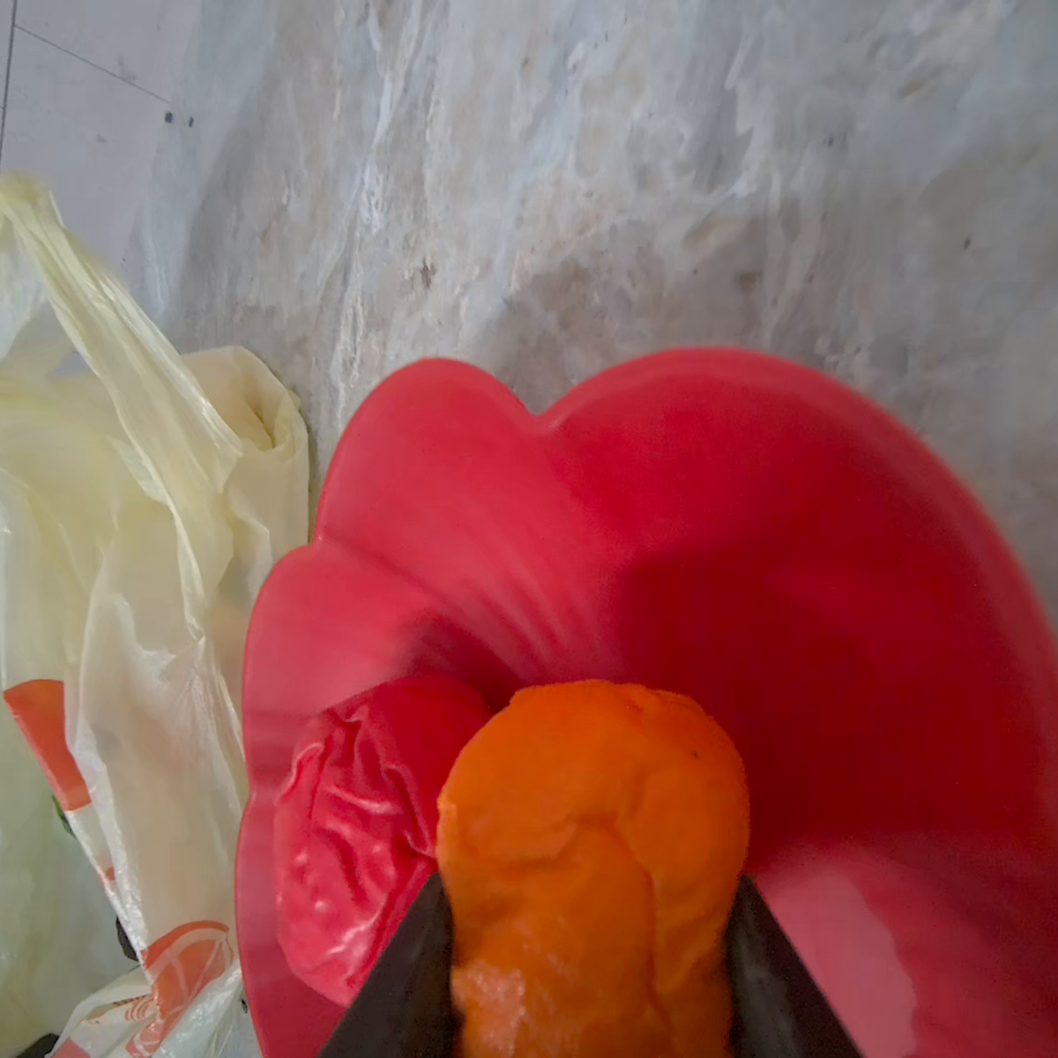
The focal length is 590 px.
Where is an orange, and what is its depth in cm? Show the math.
Location: (547, 909)
Opposite edges: (440, 869), (741, 869)
Span in pixels = 741 - 440 = 301 px
True span ~ 4.1 cm
Depth = focal length * true span / span in pixels = 590 * 4.1 / 301 = 8.0 cm
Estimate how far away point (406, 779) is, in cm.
12.5
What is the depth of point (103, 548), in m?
0.219
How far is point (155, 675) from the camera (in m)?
0.209
